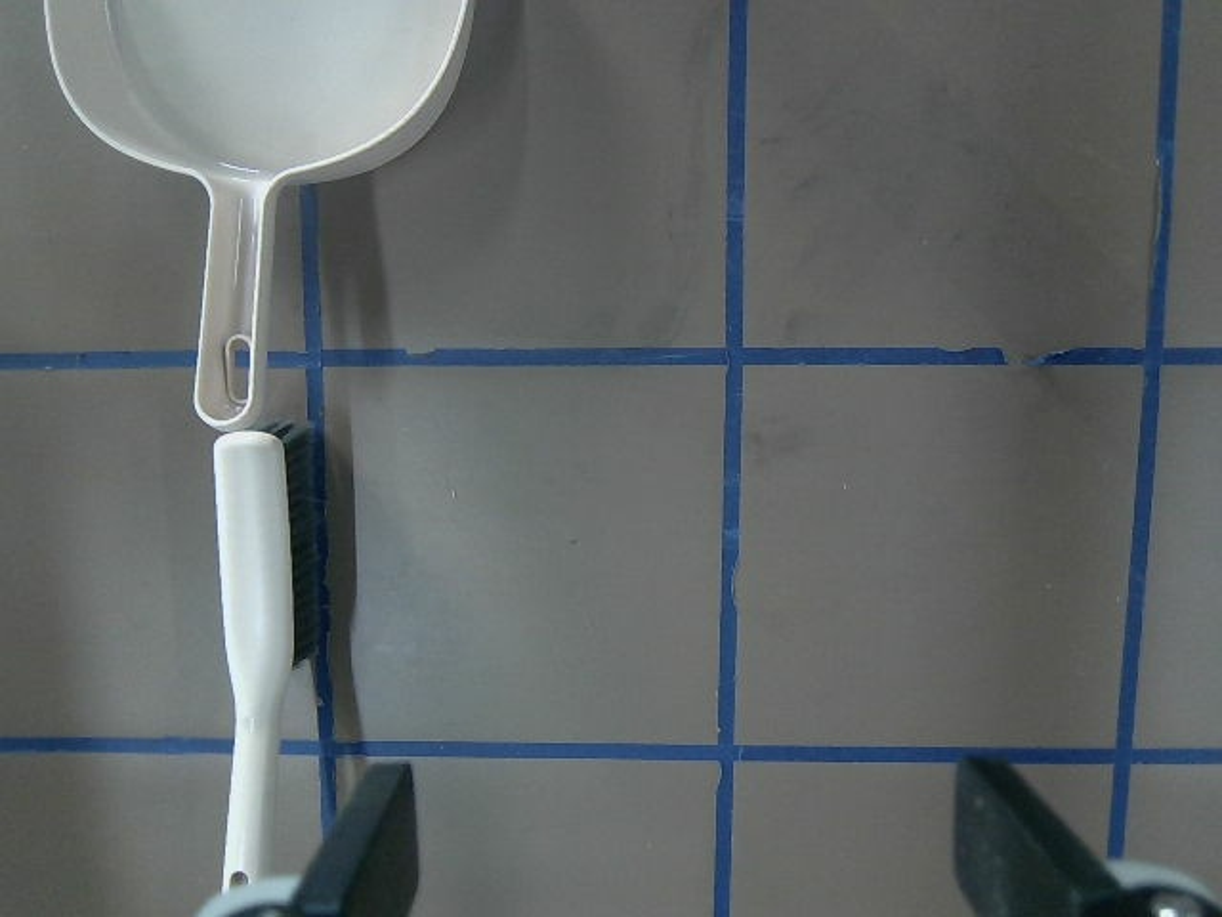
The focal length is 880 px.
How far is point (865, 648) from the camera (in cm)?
52.5
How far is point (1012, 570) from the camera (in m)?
0.516
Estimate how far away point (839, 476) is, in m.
0.513
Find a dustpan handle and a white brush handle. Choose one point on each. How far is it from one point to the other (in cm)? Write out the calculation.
Dustpan handle: pixel (231, 383), depth: about 47.9 cm
White brush handle: pixel (249, 459), depth: about 46.6 cm
Offset in the image plane: about 4.4 cm
Depth offset = 47.9 - 46.6 = 1.3 cm
Distance = sqrt(offset in the image plane^2 + depth offset^2) = sqrt(4.4^2 + 1.3^2) = 4.6 cm
